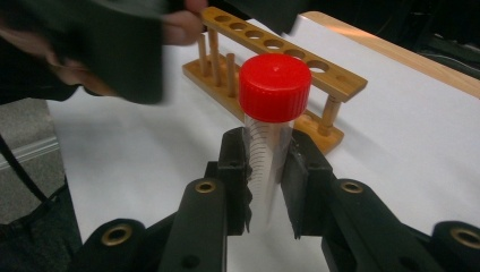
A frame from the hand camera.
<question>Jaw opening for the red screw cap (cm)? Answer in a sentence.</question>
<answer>It measures about 1.6 cm.</answer>
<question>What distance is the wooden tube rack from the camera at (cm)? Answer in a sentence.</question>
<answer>The camera is 32.7 cm from the wooden tube rack.</answer>
